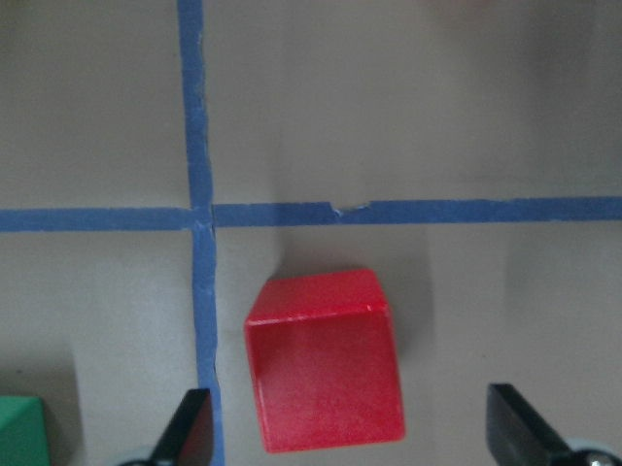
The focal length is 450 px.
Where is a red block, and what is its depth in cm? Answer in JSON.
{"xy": [321, 345], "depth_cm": 14.9}
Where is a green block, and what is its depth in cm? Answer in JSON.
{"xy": [22, 429], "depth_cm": 19.5}
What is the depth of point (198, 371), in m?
0.20
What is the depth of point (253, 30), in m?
0.18
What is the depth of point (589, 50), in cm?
17.6
